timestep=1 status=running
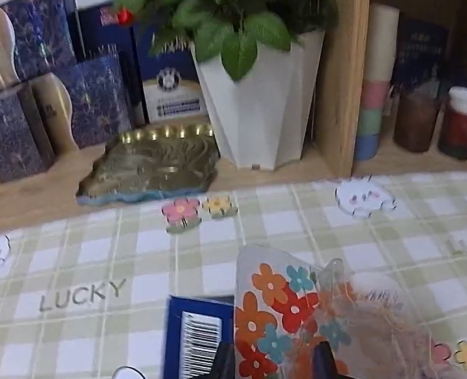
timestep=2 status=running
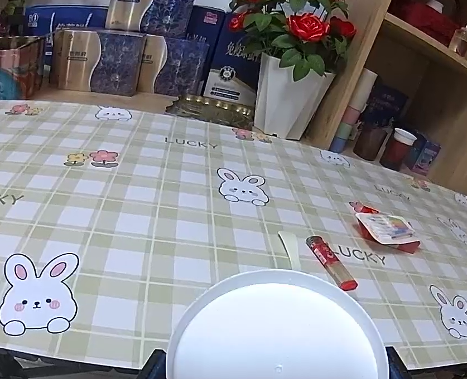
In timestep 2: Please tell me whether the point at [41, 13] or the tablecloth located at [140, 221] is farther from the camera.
the point at [41, 13]

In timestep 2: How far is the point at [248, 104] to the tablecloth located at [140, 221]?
roughly 715 millimeters

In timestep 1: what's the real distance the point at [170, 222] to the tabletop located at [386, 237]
roughly 224 millimeters

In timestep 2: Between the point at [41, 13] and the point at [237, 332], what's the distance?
roughly 1075 millimeters

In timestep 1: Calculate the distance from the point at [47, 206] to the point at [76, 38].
roughly 288 millimeters

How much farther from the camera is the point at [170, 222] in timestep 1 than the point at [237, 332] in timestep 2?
261 millimeters

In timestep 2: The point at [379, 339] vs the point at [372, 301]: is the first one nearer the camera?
yep

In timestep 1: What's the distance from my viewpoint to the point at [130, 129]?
roughly 620 millimeters

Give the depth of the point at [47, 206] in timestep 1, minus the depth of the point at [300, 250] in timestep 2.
83 millimeters

